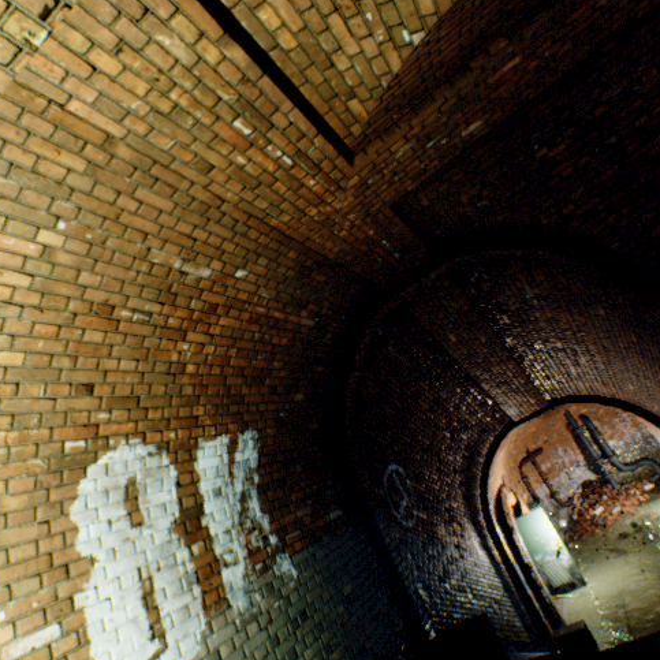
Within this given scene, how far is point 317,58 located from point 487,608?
862 cm

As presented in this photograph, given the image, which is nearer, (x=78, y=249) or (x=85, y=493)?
(x=78, y=249)

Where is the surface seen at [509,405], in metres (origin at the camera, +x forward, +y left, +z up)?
(9.01, -3.78, -1.58)

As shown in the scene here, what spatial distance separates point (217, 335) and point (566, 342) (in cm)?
614

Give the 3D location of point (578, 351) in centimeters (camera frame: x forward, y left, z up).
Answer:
(757, -445, -39)

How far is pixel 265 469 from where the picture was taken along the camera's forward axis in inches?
185

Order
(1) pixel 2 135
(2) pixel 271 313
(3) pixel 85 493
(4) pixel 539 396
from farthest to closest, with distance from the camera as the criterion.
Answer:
1. (4) pixel 539 396
2. (2) pixel 271 313
3. (3) pixel 85 493
4. (1) pixel 2 135

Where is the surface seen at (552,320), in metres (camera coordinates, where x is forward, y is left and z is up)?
(6.94, -3.65, 0.16)

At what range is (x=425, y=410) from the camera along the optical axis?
7993 millimetres

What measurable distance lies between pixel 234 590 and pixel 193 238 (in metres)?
2.87

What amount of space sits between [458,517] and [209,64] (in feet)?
28.8

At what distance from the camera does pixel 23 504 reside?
106 inches

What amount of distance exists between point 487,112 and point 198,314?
9.70 ft

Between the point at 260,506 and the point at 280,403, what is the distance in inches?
45.3

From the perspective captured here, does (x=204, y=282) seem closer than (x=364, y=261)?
Yes

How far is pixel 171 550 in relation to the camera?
3.41 m

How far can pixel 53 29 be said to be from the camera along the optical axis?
175cm

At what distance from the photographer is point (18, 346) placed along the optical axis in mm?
2690

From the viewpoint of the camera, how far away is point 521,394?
8792 mm

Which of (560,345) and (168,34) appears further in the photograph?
(560,345)

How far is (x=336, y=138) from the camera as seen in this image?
3238 mm

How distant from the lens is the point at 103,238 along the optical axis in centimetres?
286

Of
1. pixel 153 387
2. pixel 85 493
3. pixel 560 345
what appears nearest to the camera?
pixel 85 493
